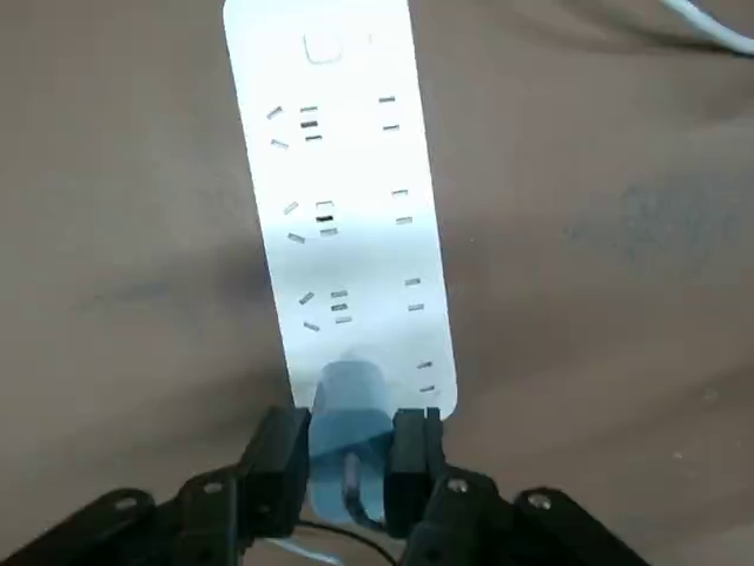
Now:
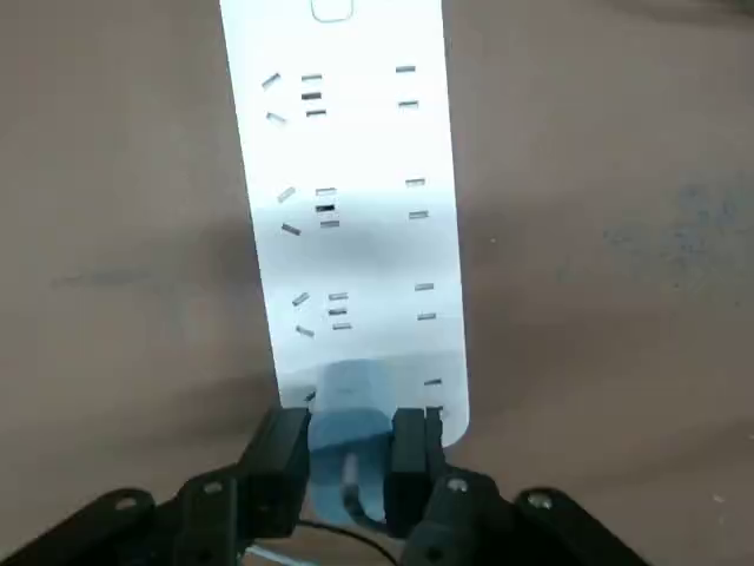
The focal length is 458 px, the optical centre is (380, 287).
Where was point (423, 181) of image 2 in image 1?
[406, 191]
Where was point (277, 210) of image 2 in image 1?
[283, 221]
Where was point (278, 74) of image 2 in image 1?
[280, 108]
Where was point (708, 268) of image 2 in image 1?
[654, 256]
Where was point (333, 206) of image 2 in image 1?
[332, 217]
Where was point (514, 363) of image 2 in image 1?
[494, 348]
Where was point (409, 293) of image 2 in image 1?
[400, 288]
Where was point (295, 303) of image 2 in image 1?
[301, 302]
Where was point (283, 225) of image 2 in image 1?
[289, 234]
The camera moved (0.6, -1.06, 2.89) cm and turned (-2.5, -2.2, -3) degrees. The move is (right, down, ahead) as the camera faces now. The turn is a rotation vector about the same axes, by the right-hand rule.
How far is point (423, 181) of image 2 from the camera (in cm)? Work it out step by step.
Match in image 1: (406, 191)
Lens distortion: small
Without the rotation = (406, 191) rotated by (2.5, 2.2, 3) degrees = (430, 172)
Shift in y = 172 − 181 = -9 px, too small to triangulate
Estimated depth ≈ 17.9 cm
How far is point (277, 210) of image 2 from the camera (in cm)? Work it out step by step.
Match in image 1: (283, 221)
Lens distortion: small
Without the rotation = (283, 221) rotated by (2.5, 2.2, 3) degrees = (305, 196)
Shift in x = 305 − 277 = 28 px
Pixels from centre = 305 − 380 = -75 px
Depth = (focal length × move right − pixels from centre × move ahead) / shift = (458 × 0.6 − (-75) × 2.89) / 28 = (274.8 − (-216.75)) / 28 = 491.55 / 28 = 17.6 cm
